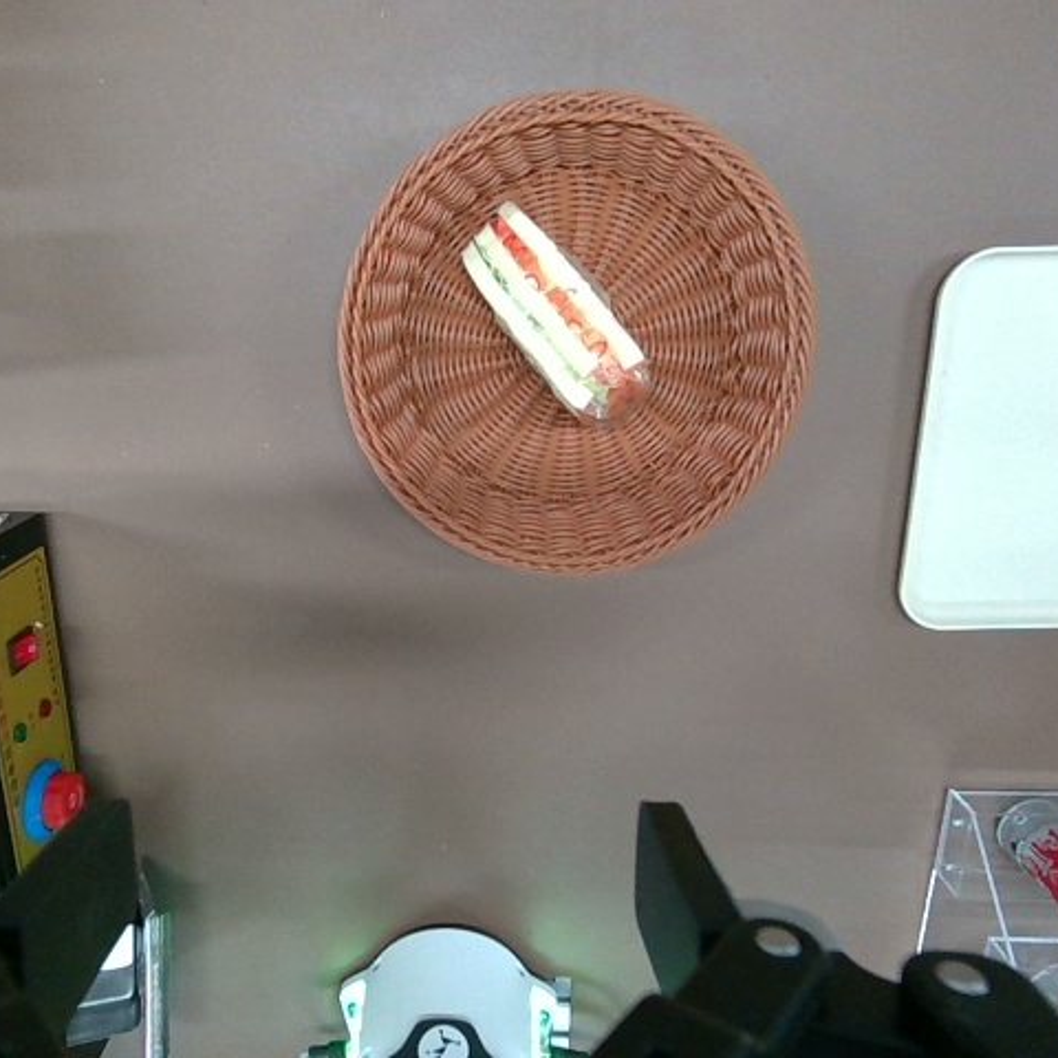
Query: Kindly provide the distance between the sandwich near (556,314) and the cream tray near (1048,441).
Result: Just about 37.5 cm.
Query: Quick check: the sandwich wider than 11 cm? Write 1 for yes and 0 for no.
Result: 0
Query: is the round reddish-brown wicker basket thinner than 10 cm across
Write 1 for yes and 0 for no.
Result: 0
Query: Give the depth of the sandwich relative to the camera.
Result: Roughly 48.0 cm from the viewpoint.
